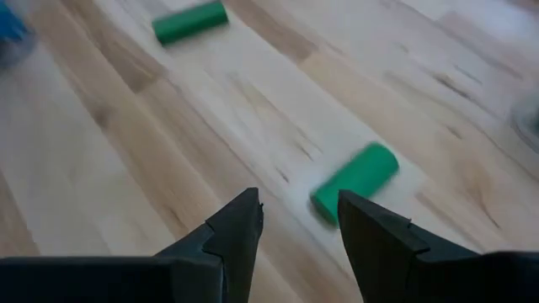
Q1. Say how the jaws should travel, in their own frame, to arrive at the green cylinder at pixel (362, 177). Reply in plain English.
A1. In the tool frame, the offset from the fingertips to the green cylinder at pixel (362, 177) is 0.049 meters to the right, 0.024 meters down and 0.070 meters forward.

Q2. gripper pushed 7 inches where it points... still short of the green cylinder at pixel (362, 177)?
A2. no

